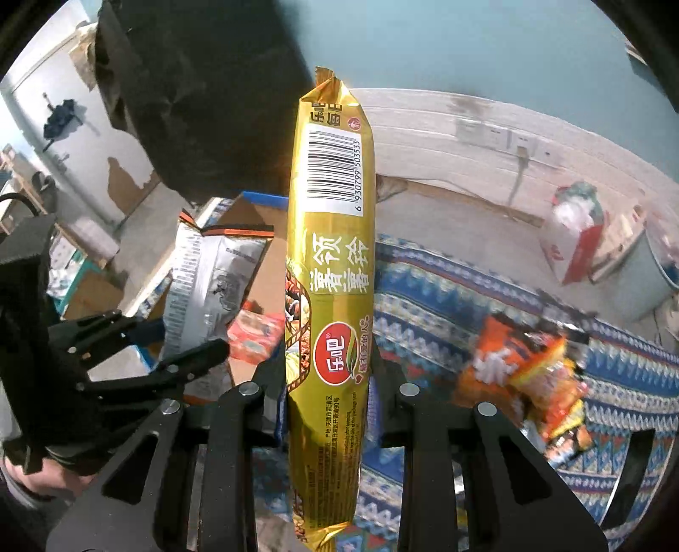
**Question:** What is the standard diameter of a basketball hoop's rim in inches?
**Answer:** A standard basketball rim is 18 inches in diameter.

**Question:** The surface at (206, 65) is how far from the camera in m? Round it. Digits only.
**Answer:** 0.47

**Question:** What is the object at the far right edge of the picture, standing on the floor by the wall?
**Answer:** It is a grey-blue bucket.

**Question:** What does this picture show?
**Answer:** A black gripper holds up a packaged food item in a room with a patterned cloth, more snack packets and a blue and white wall.

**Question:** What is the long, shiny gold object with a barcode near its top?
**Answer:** It is a packaged snack in a gold wrapper.

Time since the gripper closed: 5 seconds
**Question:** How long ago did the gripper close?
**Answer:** The gripper closed 5 seconds ago.

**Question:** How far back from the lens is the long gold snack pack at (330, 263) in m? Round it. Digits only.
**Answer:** 0.08

